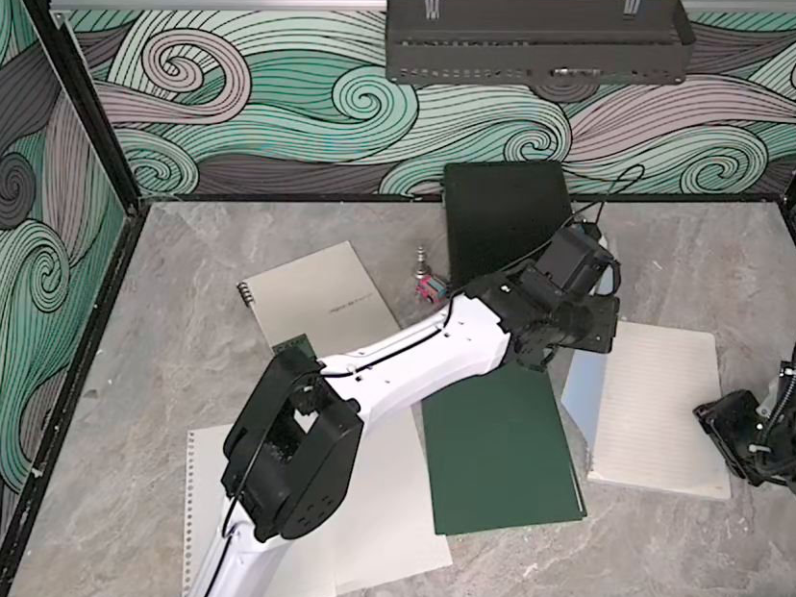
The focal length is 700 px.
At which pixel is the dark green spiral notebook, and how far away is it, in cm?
(499, 452), 93.1 cm
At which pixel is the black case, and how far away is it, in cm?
(494, 209), 116.6 cm
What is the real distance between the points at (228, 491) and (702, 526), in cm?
60.3
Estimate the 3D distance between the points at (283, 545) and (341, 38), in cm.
75.5
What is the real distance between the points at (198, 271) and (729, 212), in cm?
91.1
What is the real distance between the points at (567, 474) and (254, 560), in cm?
47.6
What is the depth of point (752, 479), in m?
0.838
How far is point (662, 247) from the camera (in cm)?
117.4
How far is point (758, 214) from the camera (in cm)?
121.9
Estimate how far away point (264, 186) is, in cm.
127.1
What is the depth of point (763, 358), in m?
1.025
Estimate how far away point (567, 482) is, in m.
0.910
